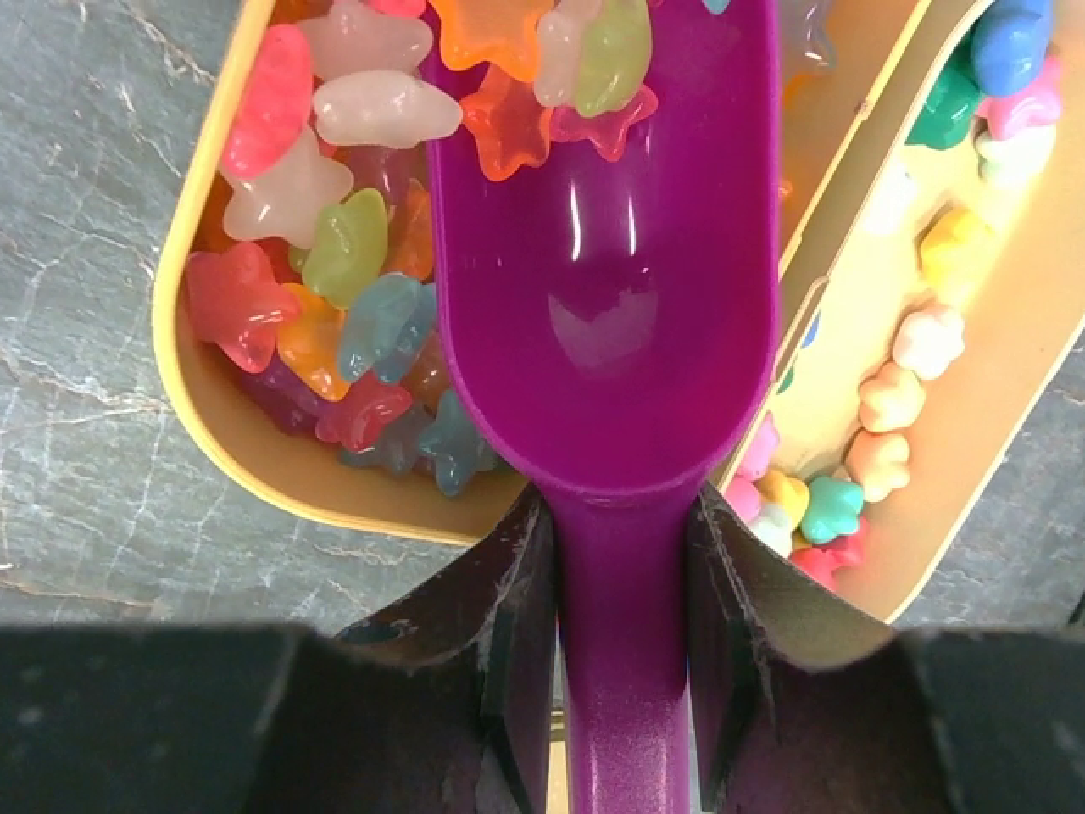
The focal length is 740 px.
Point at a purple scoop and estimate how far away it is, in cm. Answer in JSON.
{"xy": [602, 258], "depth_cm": 14.6}
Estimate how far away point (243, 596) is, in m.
0.176
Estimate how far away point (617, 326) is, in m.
0.147
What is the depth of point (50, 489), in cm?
14.6
